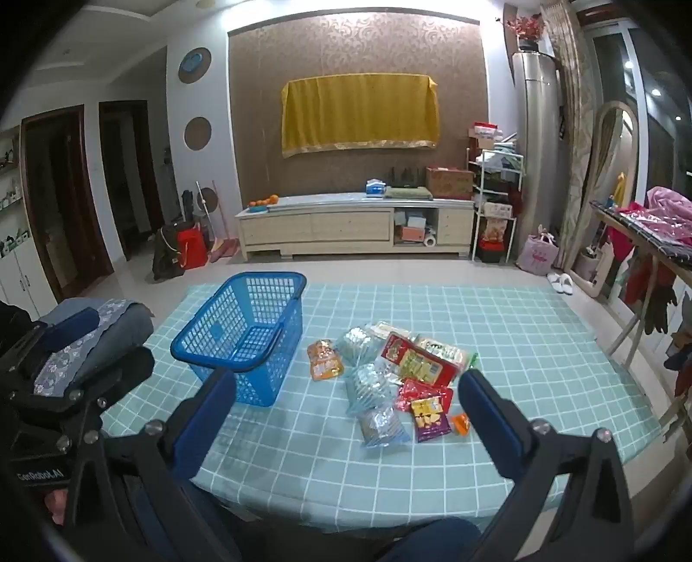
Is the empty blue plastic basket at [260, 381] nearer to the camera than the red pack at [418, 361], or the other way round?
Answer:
empty blue plastic basket
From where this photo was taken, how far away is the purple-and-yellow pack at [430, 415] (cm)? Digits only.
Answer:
35.4
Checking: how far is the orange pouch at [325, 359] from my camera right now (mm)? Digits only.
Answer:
477
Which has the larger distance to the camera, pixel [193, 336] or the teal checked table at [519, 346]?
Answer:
teal checked table at [519, 346]
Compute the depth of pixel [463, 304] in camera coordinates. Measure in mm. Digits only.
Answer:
614
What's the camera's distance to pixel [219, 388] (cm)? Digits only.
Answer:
8.9
